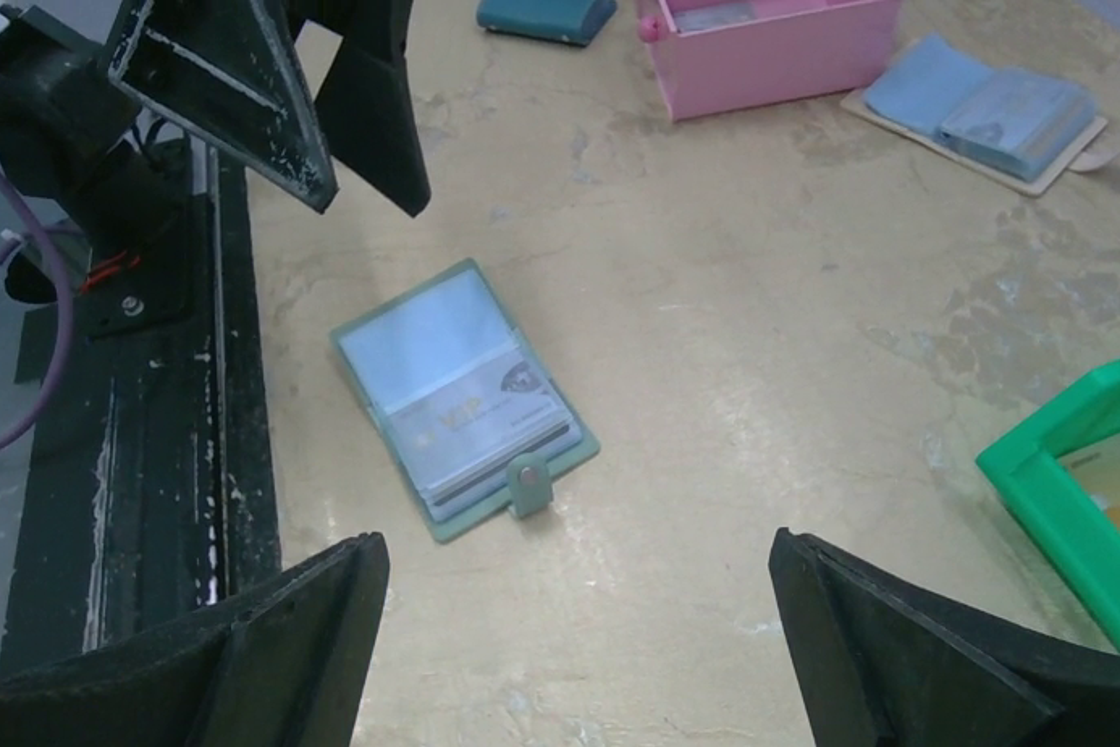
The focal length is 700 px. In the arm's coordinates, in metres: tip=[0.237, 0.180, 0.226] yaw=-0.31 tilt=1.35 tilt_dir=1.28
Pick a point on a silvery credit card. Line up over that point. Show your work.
Silvery credit card: at (498, 416)
Going straight down, the gripper lands at: (622, 744)
Error right in the image ≈ -0.063 m
Error up in the image ≈ 0.169 m
Image right, in the arm's axes = (cos(yaw), sin(yaw)) = (cos(-0.31), sin(-0.31)) = (0.952, -0.305)
Image up, in the arm's axes = (-sin(yaw), cos(yaw)) = (0.305, 0.952)
Move = error right × image right + error up × image up = -0.063 × (0.952, -0.305) + 0.169 × (0.305, 0.952) = (-0.008, 0.180) m
Target = tip + move = (0.237, 0.180) + (-0.008, 0.180) = (0.229, 0.360) m
Length of the move = √((-0.008)² + 0.180²) = 0.180 m
Lined up already (within 0.02 m)? 0.180 ≥ 0.02, so no
